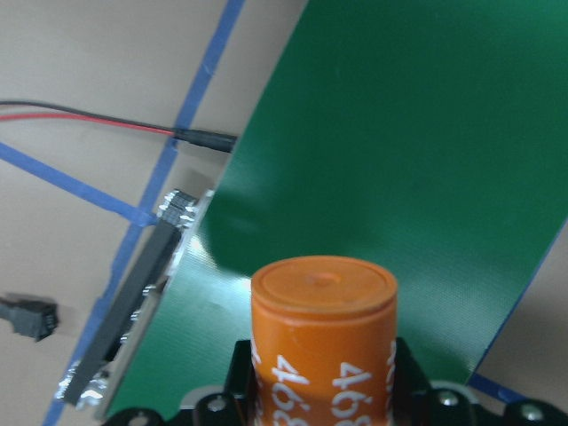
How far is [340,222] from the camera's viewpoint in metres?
0.19

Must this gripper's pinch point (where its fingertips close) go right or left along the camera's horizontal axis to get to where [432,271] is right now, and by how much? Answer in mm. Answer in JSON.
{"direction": "right", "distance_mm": 55}

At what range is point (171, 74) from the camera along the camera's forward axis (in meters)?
0.26

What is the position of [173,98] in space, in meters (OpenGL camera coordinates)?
(-0.071, 0.074, -0.261)

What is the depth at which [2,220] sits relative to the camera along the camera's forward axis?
0.906ft

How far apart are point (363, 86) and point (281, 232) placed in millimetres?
75

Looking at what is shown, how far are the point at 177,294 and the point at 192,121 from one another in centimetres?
11.7

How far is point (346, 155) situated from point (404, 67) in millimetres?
46

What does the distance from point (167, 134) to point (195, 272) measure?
10.7cm

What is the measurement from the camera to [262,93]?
0.607 ft

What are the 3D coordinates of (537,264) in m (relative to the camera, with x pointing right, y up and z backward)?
(0.114, -0.023, -0.187)

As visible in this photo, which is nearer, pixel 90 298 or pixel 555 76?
pixel 555 76

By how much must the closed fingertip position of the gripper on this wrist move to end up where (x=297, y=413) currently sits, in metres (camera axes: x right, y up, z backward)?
(-0.009, -0.003, 0.034)

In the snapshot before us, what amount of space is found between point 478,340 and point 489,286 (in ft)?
0.09

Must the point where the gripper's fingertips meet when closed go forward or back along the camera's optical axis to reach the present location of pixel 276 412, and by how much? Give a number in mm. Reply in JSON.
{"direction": "back", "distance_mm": 31}

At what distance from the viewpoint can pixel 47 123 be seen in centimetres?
26.6

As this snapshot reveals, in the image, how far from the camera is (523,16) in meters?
0.18

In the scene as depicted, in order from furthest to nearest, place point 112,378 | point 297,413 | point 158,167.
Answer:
point 158,167 > point 112,378 > point 297,413

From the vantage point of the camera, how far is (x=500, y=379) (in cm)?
27.4

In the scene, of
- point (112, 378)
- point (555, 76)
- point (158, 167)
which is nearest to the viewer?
point (555, 76)

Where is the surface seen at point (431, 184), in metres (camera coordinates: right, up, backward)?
(0.066, 0.014, -0.186)

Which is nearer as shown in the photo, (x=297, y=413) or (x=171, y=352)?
(x=297, y=413)

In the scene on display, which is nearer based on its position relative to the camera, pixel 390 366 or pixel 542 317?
pixel 390 366

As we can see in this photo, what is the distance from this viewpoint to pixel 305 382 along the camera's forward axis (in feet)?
0.41

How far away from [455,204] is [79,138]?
0.23 m

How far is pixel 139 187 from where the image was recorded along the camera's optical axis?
269 millimetres

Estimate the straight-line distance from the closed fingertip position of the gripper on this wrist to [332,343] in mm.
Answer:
45
